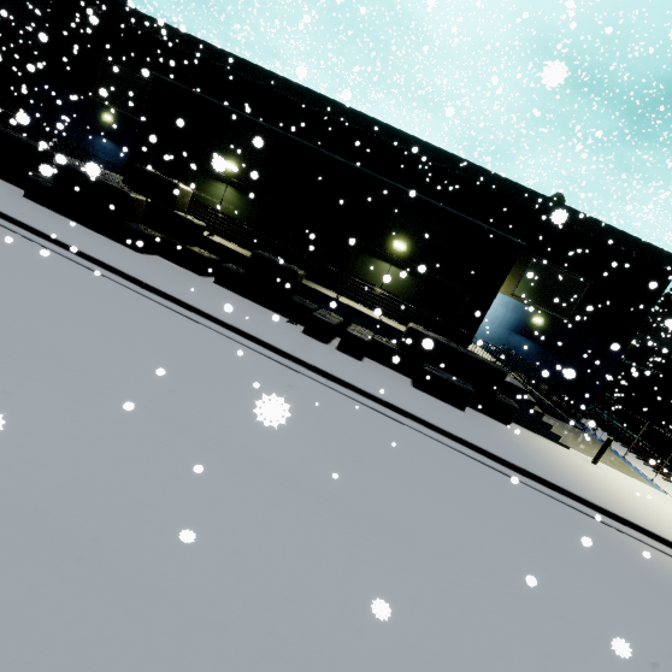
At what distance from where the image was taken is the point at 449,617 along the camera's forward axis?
4613 millimetres

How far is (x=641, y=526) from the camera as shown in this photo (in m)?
9.88

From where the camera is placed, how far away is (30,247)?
35.9 feet

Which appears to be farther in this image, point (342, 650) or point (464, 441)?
point (464, 441)

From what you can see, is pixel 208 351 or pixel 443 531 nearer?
pixel 443 531

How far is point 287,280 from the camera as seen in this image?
14638 mm

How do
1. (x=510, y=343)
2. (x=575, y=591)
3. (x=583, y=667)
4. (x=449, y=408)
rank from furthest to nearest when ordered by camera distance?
(x=510, y=343) > (x=449, y=408) > (x=575, y=591) > (x=583, y=667)

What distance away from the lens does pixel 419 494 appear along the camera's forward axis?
713 cm

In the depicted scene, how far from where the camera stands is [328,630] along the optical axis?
380 cm

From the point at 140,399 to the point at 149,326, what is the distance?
3.39 metres

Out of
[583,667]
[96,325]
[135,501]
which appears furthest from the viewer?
[96,325]

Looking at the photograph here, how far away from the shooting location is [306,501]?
5.58m

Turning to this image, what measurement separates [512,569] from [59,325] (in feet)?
30.1

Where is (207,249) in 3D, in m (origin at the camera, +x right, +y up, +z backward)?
(-5.18, 3.46, -16.08)

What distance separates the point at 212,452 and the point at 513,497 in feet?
23.3

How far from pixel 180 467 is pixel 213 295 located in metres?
9.02

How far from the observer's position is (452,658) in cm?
408

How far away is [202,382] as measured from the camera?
7.74m

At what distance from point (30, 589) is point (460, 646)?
4.36m

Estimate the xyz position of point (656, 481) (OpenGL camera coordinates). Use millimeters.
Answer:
(14890, -6740, -16988)

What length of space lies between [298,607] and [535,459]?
10081 mm

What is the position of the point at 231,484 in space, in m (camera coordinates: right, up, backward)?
(-1.42, -2.05, -5.26)
